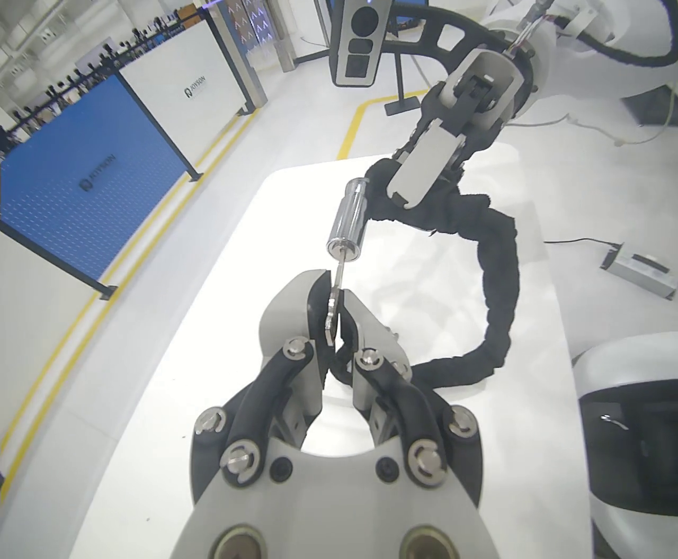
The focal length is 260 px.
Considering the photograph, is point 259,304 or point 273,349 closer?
point 273,349

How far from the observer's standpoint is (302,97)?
9.361 feet

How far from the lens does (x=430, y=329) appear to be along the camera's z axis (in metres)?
0.327

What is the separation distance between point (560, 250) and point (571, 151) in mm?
748

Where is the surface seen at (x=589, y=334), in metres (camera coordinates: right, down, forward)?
(0.934, 0.171, 0.858)

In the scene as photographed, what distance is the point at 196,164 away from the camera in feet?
9.037

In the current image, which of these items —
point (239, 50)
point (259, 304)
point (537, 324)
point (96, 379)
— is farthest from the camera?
point (239, 50)

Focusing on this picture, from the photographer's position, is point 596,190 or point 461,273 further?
point 596,190

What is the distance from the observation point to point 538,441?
0.775ft

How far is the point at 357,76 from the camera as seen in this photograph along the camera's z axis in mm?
196

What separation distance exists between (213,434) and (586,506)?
334 mm

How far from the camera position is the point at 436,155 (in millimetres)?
145

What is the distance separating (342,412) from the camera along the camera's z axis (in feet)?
0.960

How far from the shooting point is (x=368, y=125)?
203.8cm

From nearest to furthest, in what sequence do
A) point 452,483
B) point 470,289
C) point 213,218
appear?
point 452,483 < point 470,289 < point 213,218

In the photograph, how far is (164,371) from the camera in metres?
0.417

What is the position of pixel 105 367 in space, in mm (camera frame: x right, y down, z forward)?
(-1466, 514, 1559)

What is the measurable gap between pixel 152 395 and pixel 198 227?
2.001 m

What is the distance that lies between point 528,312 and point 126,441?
0.597 metres

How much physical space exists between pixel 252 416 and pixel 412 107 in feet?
8.209

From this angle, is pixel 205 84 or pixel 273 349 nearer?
pixel 273 349

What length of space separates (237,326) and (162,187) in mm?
2666

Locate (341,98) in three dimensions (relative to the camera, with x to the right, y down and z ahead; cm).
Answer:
(9.7, -190.0, 247.5)
